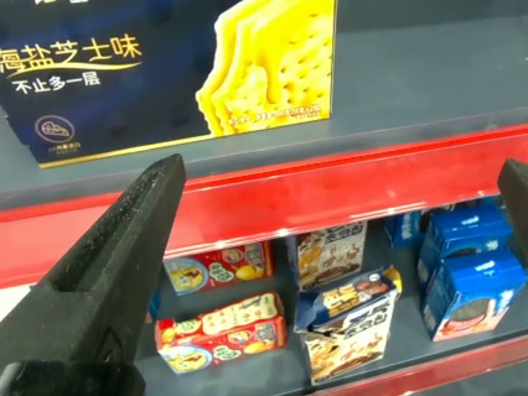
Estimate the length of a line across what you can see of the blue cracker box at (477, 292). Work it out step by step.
Real size ~ 12.7 cm
Edges: (423, 304), (524, 283)
Size in the image = sqrt((524 - 423)**2 + (304 - 283)**2) = 103 px
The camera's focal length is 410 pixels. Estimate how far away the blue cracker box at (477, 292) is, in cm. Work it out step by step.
Depth = focal length * real size / size in the image = 410 * 12.7 / 103 = 50.6 cm
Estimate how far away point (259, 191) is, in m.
0.207
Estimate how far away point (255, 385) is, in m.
0.529
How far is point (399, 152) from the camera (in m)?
0.220
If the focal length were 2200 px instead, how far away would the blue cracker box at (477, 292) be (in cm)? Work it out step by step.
Depth = focal length * real size / size in the image = 2200 * 12.7 / 103 = 271.3 cm
